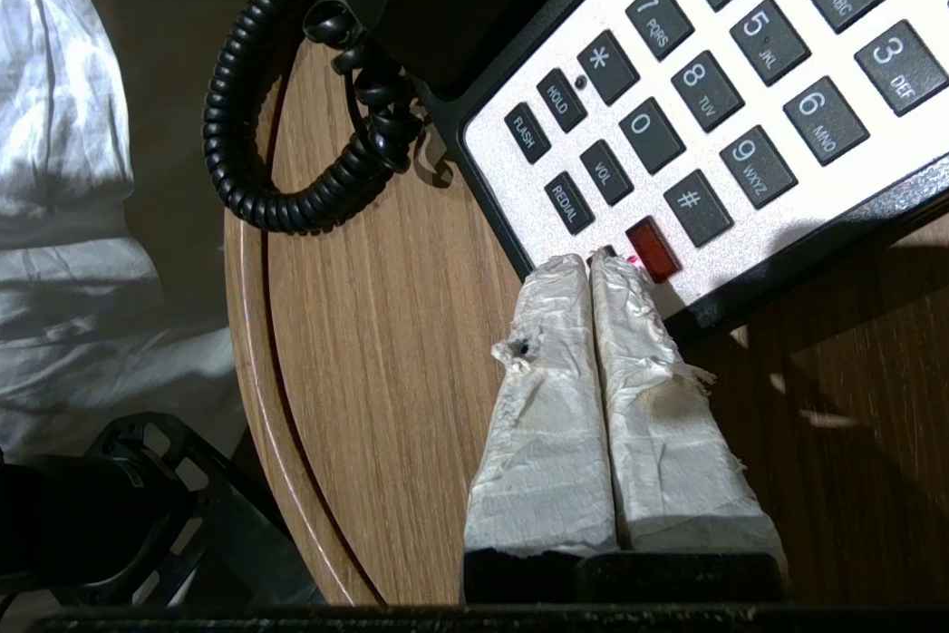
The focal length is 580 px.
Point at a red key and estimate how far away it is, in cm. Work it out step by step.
Position in the image: (652, 248)
Edges: (636, 223), (668, 277)
Span in pixels = √((668 − 636)² + (277 − 223)²) = 63 px
Actual span ≈ 1.5 cm
Depth = focal length × actual span ÷ span in pixels = 580 × 1.5 ÷ 63 = 13.8 cm
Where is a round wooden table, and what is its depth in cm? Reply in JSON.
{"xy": [389, 361], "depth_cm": 21.9}
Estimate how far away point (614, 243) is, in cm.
14.2
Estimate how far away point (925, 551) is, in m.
0.147
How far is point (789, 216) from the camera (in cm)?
12.0
